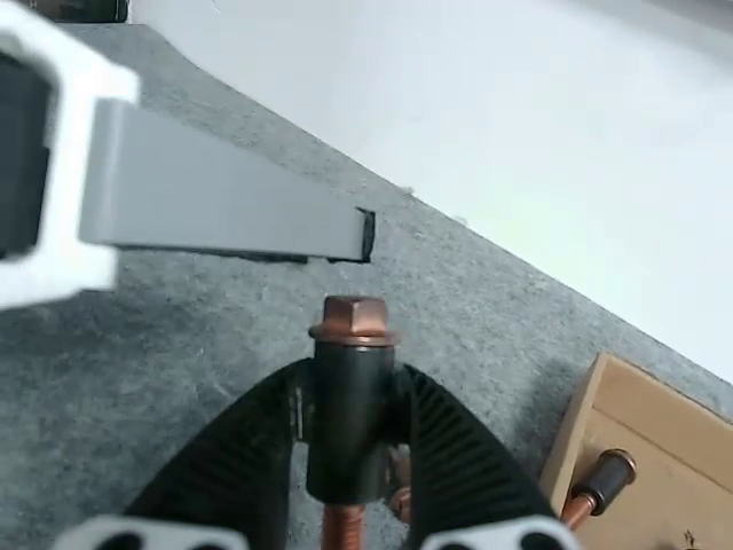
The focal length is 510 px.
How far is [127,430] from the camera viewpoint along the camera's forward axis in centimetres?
22.5

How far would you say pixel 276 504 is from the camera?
0.275ft

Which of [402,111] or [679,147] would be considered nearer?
[679,147]

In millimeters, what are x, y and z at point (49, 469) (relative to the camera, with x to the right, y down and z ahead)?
(-129, 76, 201)

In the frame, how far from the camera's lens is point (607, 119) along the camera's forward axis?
0.410 metres

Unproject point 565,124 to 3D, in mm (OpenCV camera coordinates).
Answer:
(153, -125, 428)

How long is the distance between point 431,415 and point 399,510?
0.474 feet

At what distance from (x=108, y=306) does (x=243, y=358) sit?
7.7 cm

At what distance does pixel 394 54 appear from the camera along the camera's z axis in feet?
1.606

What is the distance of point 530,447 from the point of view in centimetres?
29.5

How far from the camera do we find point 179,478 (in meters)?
0.081

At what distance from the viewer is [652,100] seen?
1.277 feet

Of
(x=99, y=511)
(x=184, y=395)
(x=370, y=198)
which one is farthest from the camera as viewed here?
(x=370, y=198)

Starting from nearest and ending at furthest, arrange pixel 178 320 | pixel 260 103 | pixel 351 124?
pixel 178 320, pixel 351 124, pixel 260 103

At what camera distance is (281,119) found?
1.891ft

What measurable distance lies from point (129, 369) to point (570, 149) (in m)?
0.366

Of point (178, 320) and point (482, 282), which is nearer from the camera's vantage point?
point (178, 320)

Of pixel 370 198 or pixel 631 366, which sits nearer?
pixel 631 366

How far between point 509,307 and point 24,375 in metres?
0.318

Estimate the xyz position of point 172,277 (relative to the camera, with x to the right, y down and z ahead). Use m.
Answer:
(-0.125, 0.001, 0.312)

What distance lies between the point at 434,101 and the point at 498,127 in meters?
0.068

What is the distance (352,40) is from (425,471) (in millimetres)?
495

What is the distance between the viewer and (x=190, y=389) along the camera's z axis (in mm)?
252
